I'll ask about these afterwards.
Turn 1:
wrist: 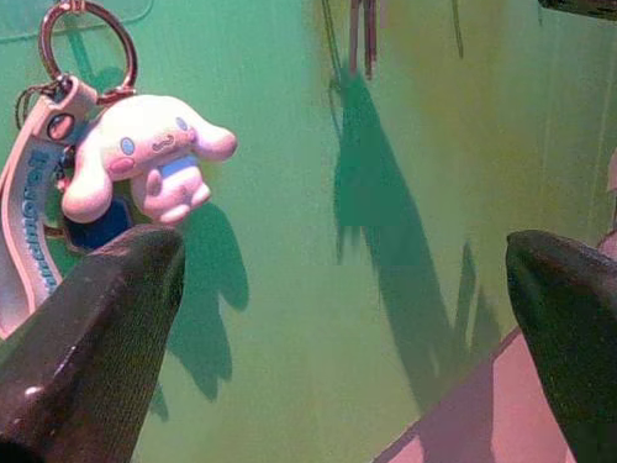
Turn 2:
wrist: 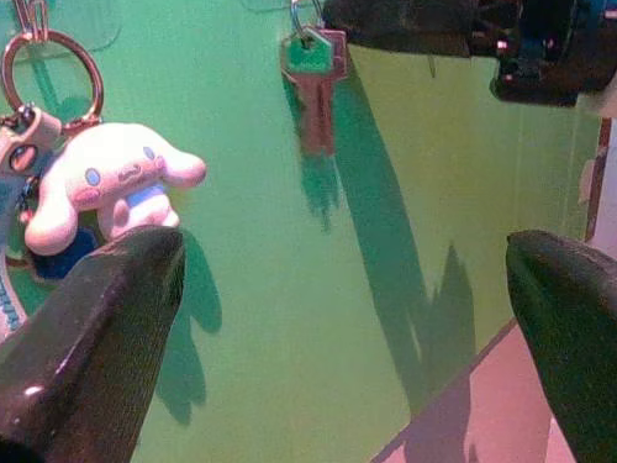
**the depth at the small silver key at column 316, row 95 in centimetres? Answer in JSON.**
{"answer_cm": 20.1}

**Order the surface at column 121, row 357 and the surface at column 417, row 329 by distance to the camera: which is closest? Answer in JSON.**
{"answer": "surface at column 121, row 357"}

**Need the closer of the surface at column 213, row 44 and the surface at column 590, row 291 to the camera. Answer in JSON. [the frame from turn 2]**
{"answer": "surface at column 590, row 291"}

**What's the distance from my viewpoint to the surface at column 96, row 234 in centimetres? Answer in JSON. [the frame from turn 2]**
{"answer_cm": 14.0}

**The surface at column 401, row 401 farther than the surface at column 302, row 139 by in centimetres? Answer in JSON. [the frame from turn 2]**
{"answer_cm": 11.2}

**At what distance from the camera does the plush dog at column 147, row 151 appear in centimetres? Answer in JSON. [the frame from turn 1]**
{"answer_cm": 13.6}

